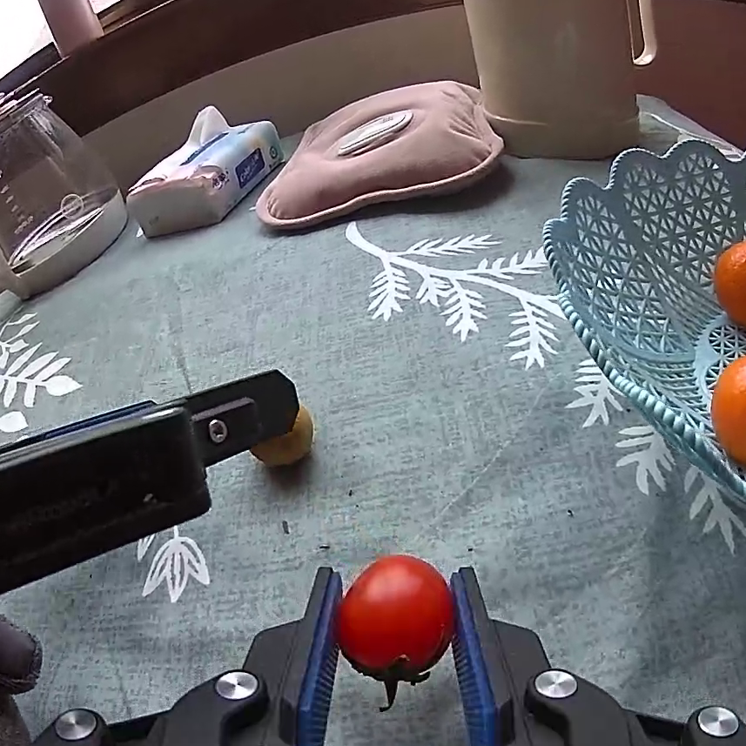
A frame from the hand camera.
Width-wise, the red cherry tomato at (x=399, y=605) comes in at 2.6 centimetres.
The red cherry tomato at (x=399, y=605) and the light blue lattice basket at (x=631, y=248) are 17.1 centimetres apart.
